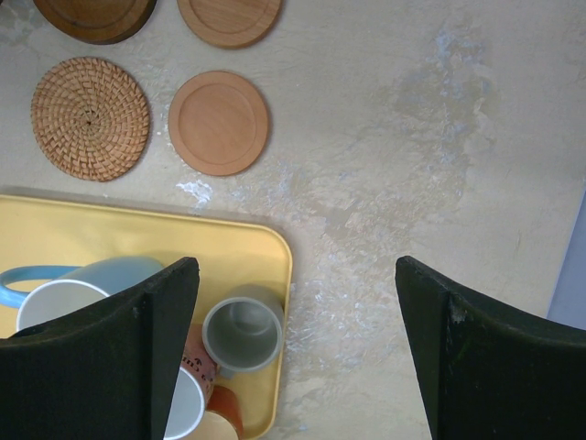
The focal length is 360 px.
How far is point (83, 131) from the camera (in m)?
0.32
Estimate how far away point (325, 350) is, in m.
0.35
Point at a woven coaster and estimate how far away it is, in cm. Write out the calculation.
Pixel: (90, 117)
Edge pixels: (91, 57), (91, 180)
Size in pixels = 180 - 57 = 123 px
True size: about 10.7 cm
Depth = focal length * true size / size in pixels = 360 * 10.7 / 123 = 31.3 cm
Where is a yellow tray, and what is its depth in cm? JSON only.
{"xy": [137, 225], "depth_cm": 33.7}
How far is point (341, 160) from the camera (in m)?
0.33
